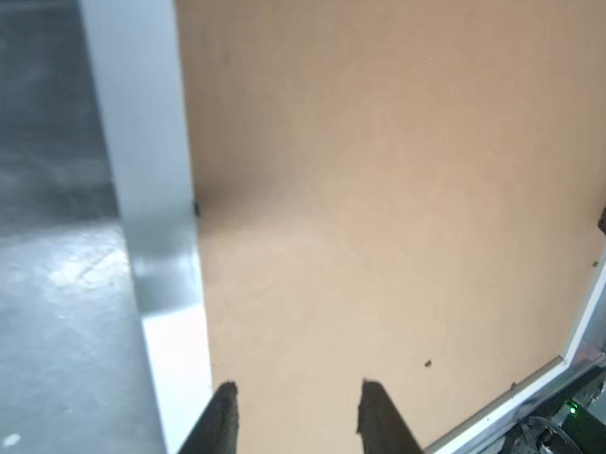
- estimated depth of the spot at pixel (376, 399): 0.089 meters.
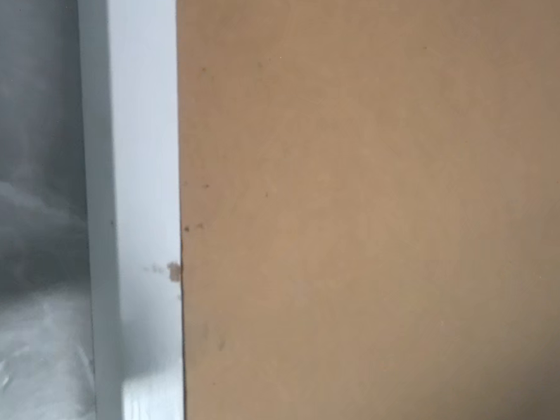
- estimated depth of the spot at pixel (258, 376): 0.146 meters.
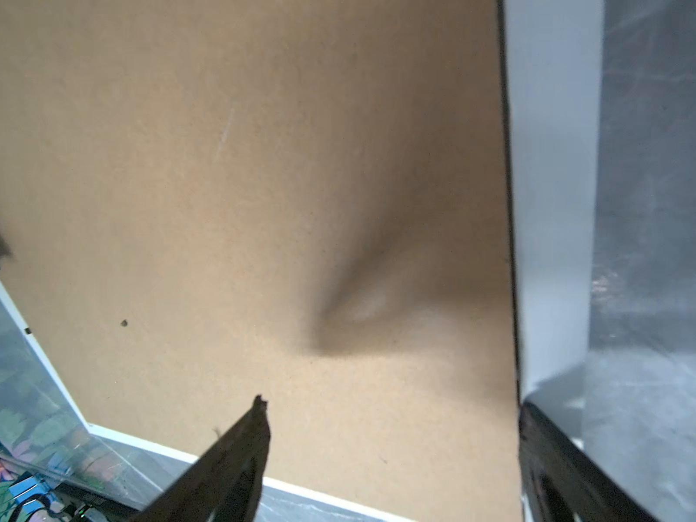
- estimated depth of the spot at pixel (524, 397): 0.082 meters.
